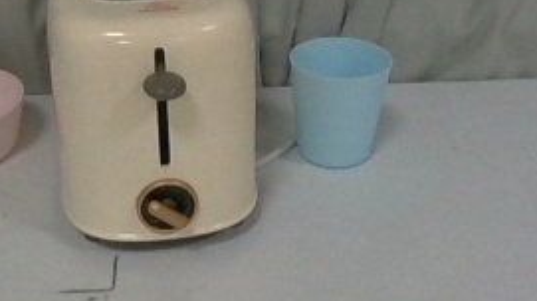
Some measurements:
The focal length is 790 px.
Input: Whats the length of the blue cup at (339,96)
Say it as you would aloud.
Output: Ten centimetres.
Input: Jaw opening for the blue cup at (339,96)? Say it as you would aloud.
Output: Seven centimetres.
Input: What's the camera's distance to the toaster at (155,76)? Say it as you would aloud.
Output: Forty-five centimetres.
